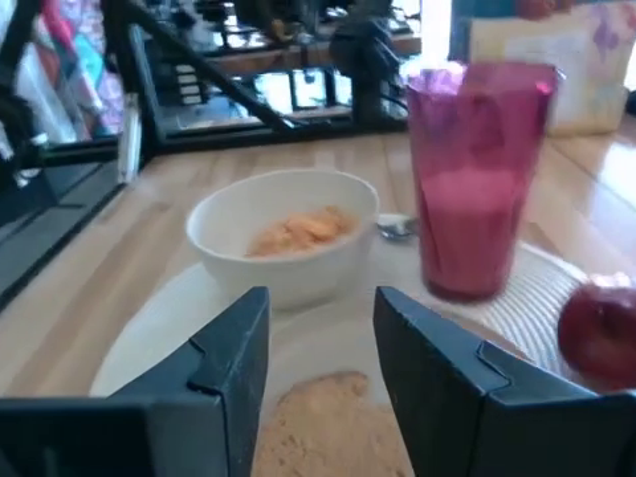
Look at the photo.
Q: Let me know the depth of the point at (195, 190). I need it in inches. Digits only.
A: 22.8
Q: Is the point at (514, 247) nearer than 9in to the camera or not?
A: No.
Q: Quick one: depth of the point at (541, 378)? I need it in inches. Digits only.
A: 2.6
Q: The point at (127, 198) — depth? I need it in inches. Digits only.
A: 22.9
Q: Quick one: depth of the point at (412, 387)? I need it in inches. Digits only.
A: 3.3
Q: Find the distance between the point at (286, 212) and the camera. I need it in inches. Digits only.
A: 16.2
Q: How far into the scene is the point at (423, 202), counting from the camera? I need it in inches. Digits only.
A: 11.8
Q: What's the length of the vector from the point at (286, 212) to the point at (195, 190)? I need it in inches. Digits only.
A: 8.7
